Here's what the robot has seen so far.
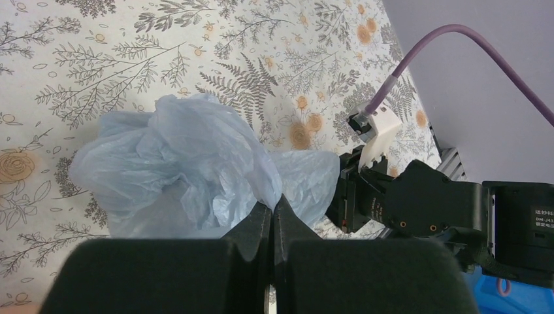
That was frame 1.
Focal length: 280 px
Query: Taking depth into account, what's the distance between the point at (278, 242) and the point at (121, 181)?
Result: 13.9 cm.
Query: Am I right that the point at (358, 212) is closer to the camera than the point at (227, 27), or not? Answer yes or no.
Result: Yes.
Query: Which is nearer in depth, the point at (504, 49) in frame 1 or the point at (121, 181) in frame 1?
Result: The point at (121, 181) in frame 1.
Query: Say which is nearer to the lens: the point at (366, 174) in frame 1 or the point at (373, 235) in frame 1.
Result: The point at (366, 174) in frame 1.
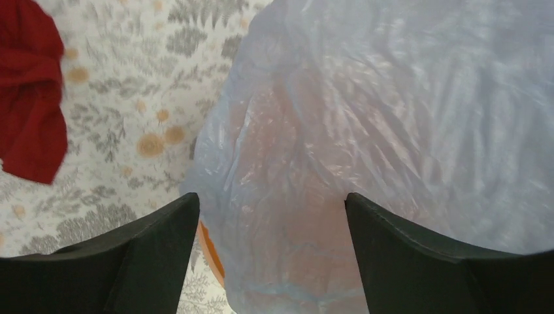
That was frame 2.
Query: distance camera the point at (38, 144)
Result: 38.3 cm.
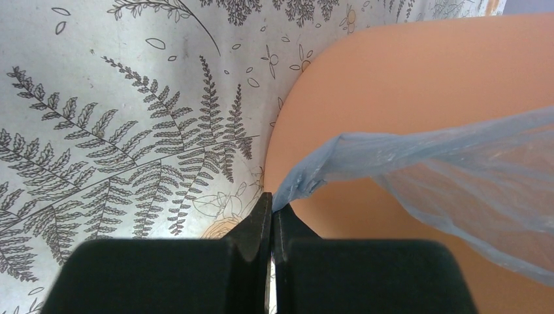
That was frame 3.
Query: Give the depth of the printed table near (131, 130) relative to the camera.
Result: 12.7 cm.
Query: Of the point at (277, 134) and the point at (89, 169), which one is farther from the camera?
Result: The point at (277, 134).
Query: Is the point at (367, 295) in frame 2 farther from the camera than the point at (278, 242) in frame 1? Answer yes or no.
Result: Yes.
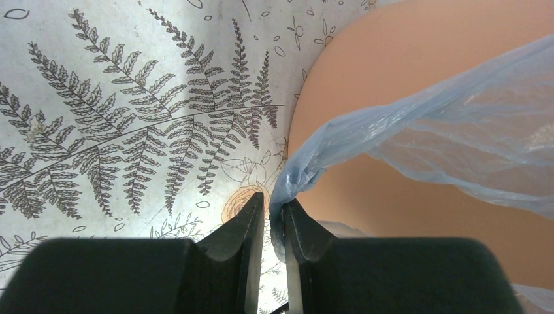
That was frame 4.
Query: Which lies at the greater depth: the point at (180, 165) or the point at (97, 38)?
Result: The point at (180, 165).
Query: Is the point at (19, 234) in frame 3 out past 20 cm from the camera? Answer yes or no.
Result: No.
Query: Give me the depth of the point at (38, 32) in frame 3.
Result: 9.6 cm.
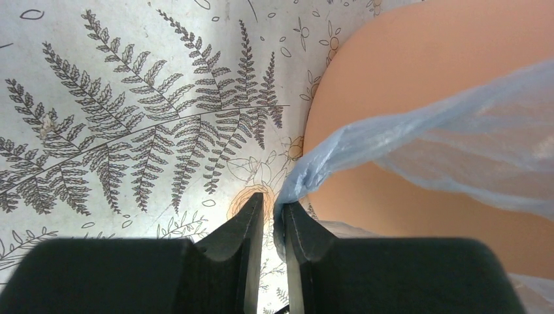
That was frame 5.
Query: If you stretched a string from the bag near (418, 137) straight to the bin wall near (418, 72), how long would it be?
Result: 3.3 cm.
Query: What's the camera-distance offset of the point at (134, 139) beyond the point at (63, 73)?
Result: 2.4 cm.
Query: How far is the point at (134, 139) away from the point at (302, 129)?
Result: 11.5 cm.
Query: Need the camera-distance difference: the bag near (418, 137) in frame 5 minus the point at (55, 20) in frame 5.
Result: 3.8 cm.
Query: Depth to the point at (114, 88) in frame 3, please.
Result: 11.7 cm.
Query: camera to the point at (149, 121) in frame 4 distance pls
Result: 13.5 cm.
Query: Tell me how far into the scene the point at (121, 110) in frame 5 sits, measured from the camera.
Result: 12.6 cm.
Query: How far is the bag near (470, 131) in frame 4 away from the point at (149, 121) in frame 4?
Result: 14.4 cm.
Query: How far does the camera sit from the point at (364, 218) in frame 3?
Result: 13.2 cm.
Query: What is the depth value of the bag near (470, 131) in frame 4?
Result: 11.6 cm.
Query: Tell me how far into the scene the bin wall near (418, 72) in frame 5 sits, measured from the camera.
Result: 14.0 cm.
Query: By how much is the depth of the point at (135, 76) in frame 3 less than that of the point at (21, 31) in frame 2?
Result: 28.2 cm.
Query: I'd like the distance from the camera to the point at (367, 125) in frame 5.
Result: 15.2 cm.
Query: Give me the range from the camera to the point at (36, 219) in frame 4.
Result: 11.6 cm.
